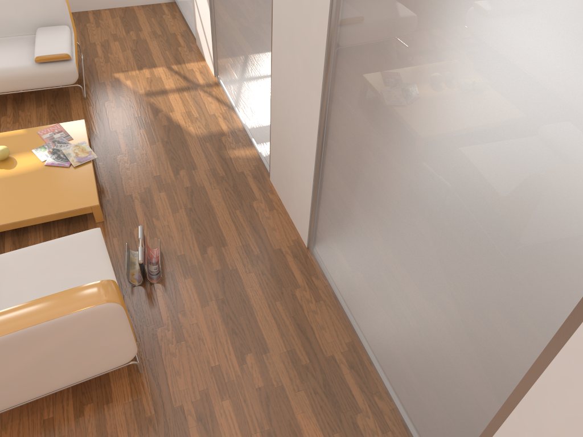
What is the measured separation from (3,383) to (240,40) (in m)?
2.63

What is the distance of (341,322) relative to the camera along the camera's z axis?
110 inches

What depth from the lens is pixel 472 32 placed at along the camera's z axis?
1.39 m

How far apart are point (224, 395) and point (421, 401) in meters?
0.94

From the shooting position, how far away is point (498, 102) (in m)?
1.36

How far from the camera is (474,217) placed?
1.57 meters

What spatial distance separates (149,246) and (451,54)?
2238mm

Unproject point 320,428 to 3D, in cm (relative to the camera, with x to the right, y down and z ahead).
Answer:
(14, 99, 238)

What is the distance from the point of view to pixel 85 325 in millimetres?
2074

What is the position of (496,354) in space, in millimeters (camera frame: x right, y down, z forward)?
(659, 438, 1620)

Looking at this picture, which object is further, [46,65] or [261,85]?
[46,65]

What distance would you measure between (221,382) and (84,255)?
958 mm

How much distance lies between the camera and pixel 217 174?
3.67 m

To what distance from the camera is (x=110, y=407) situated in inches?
94.9

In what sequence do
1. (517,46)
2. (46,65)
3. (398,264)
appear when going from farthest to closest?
1. (46,65)
2. (398,264)
3. (517,46)

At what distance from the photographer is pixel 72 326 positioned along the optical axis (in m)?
2.05

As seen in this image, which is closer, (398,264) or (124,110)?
(398,264)

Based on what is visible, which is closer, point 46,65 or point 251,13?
point 251,13

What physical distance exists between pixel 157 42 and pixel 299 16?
3.08 metres

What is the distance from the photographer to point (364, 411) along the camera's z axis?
2446mm

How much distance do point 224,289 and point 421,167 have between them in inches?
60.9

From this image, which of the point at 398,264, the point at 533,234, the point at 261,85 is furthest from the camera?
the point at 261,85

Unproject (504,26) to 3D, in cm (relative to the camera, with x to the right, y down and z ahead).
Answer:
(54, -49, 128)
